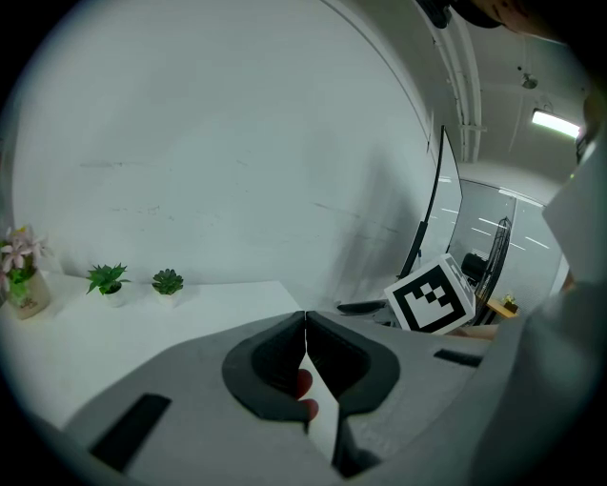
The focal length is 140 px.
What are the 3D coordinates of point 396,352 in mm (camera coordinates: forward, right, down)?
(50, 43, 51)

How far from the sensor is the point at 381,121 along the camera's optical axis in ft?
2.05

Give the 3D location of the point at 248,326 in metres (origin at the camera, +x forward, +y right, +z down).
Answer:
(0.079, -0.034, 0.052)

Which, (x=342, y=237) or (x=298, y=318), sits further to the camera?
(x=342, y=237)

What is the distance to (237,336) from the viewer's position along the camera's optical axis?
66mm

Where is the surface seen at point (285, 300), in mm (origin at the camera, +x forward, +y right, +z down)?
(432, -57, 182)

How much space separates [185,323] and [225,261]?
23.5cm

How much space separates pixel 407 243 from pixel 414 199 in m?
0.50

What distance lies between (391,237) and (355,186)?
69.1 centimetres

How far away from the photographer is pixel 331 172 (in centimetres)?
56.0

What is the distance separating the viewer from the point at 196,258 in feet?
1.28

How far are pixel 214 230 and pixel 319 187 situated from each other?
1.358 feet

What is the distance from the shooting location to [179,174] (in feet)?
0.96

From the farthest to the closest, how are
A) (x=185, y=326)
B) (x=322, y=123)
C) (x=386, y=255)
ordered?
1. (x=386, y=255)
2. (x=322, y=123)
3. (x=185, y=326)

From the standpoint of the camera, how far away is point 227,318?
0.985ft

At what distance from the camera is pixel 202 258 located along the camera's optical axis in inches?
15.74

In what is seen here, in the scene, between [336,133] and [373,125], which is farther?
[373,125]

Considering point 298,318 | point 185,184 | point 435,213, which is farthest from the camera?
point 435,213

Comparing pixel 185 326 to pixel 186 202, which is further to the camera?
pixel 186 202

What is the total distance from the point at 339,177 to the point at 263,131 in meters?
0.37

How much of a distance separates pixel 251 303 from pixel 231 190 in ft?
1.10

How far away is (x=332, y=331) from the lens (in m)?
0.08

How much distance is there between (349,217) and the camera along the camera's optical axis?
71.3cm
